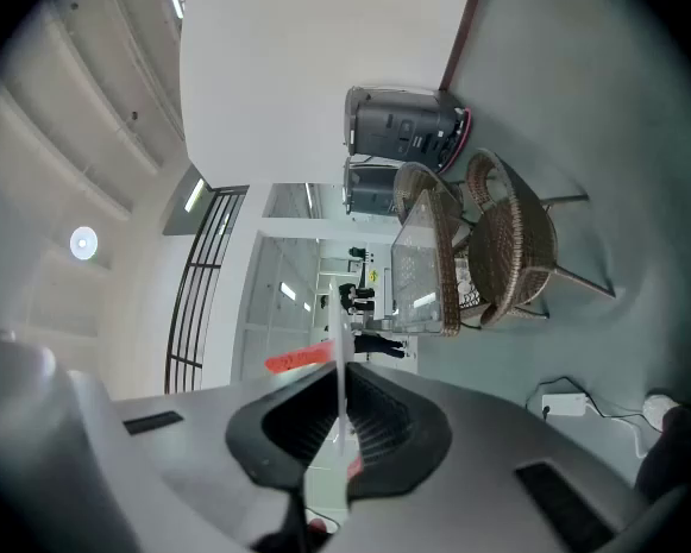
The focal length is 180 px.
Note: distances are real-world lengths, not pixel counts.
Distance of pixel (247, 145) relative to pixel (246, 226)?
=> 1.17 m.
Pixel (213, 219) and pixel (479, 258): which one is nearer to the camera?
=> Pixel (479, 258).
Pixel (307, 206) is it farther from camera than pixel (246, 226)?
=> Yes.
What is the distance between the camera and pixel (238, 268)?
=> 2.23 m.
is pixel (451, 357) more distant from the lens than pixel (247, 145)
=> No.
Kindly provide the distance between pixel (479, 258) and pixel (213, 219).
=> 3.64 m.
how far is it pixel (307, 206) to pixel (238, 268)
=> 3.85 m.
